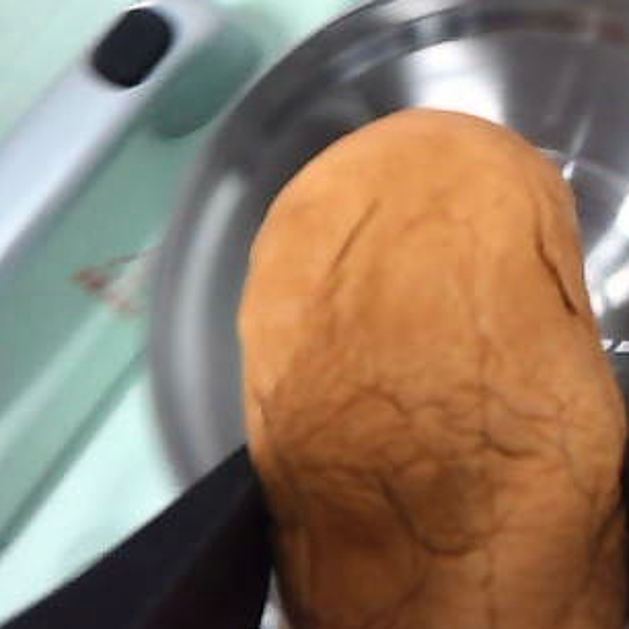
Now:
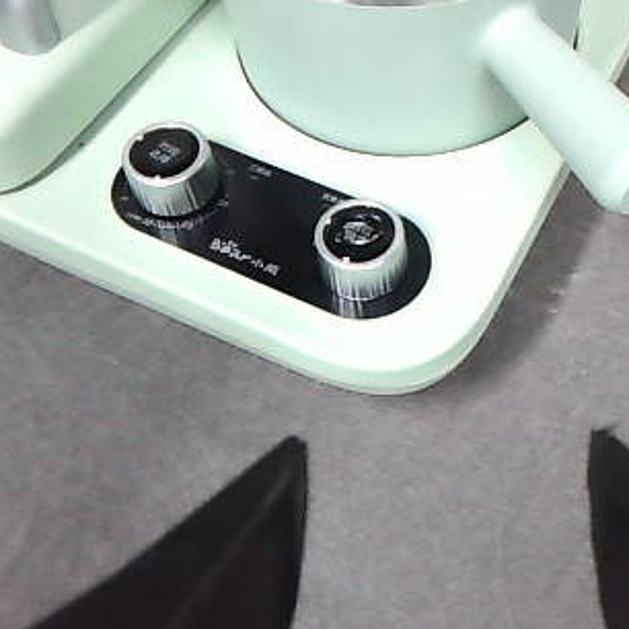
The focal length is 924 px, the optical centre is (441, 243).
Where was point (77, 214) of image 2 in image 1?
out of view
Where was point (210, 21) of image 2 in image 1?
hidden
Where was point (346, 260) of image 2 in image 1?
out of view
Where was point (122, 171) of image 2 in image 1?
hidden
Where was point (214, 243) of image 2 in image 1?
out of view
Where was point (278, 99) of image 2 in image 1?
hidden
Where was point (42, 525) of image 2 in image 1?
out of view
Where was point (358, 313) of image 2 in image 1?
out of view
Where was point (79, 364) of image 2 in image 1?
out of view
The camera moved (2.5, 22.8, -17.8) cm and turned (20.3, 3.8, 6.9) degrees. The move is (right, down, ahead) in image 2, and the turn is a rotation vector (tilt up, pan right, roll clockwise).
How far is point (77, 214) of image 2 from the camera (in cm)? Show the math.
Same point in image 1: out of view, so can't triangulate
Depth by eye ≈ 36.4 cm
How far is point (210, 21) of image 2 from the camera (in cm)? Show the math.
Same point in image 1: hidden, so can't triangulate
Depth by eye ≈ 42.7 cm
